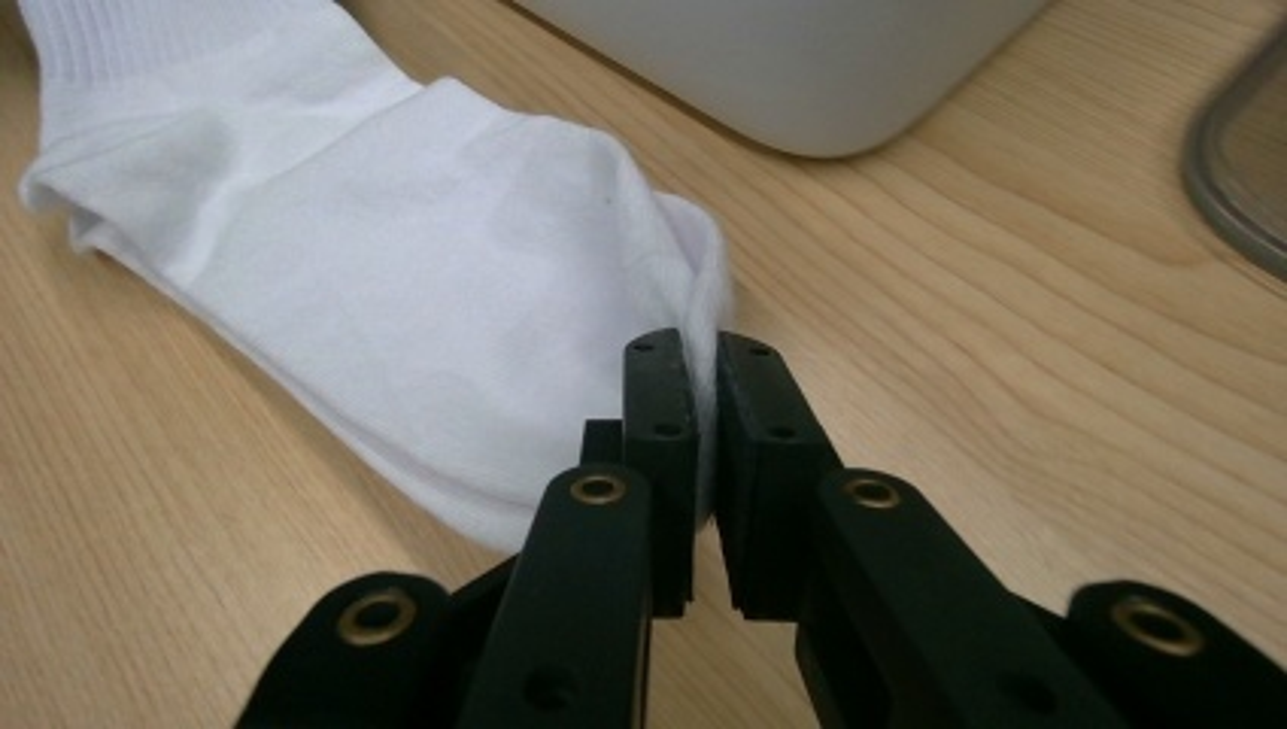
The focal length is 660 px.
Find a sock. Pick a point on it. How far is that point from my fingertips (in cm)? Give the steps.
Where the fingertips would meet: at (694, 402), depth ≈ 11.2 cm
Sock: at (423, 241), depth ≈ 15.0 cm
Ahead = object depth - fingertip depth = 15.0 - 11.2 = 3.8 cm
Right of the fingertips ≈ -5.9 cm
Down from the fingertips ≈ -3.4 cm
Total distance = sqrt(ahead^2 + right^2 + down^2) = sqrt(3.8^2 + (-5.9)^2 + (-3.4)^2) = 7.8 cm
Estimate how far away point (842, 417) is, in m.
0.138
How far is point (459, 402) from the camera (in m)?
0.123
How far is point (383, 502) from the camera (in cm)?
13.1
